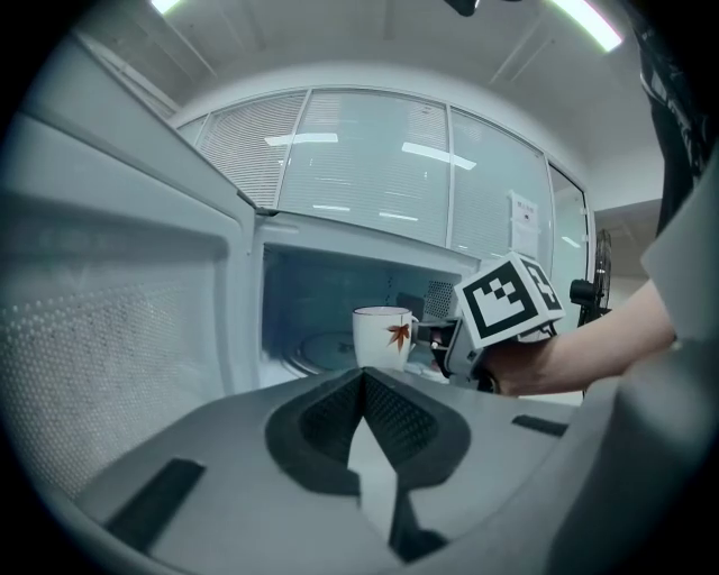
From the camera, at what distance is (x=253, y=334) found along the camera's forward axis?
0.156 metres

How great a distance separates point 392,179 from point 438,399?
1131mm

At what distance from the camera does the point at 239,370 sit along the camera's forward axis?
0.417 feet

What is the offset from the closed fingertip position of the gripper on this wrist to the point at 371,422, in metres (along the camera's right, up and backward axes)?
(-0.001, -0.033, 0.020)

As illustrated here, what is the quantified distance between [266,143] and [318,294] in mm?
1294

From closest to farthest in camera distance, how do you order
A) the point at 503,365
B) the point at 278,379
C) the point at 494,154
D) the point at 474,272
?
1. the point at 503,365
2. the point at 278,379
3. the point at 474,272
4. the point at 494,154

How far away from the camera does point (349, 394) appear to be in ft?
0.290

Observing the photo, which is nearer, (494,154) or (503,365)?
(503,365)

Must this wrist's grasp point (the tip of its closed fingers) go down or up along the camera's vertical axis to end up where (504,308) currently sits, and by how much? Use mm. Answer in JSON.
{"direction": "up", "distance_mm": 36}

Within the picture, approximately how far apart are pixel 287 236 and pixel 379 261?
0.108 metres

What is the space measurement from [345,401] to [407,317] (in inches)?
5.12

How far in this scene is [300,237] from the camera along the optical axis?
0.538ft

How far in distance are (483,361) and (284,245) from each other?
0.221 meters

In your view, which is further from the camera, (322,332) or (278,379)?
(322,332)

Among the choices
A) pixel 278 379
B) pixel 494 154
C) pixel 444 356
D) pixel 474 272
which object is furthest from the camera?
pixel 494 154

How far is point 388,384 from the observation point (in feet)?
0.275

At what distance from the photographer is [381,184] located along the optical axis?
93.3 centimetres

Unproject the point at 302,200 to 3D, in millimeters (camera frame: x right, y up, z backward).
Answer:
(-354, 531, -945)

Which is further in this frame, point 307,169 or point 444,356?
point 307,169

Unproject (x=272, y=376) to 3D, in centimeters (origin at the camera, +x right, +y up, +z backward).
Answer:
(-12.2, -12.5, -20.3)

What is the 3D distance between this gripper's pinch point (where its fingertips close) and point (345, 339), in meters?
0.287

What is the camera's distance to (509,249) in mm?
966

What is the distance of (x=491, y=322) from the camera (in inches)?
4.70

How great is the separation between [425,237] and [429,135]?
77.1 centimetres

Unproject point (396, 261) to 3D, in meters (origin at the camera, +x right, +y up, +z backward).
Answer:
(0.044, 0.032, -0.205)

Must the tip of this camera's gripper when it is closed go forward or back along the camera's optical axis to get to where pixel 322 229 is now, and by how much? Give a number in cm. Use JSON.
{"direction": "forward", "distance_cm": 6.0}

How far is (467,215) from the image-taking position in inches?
37.23
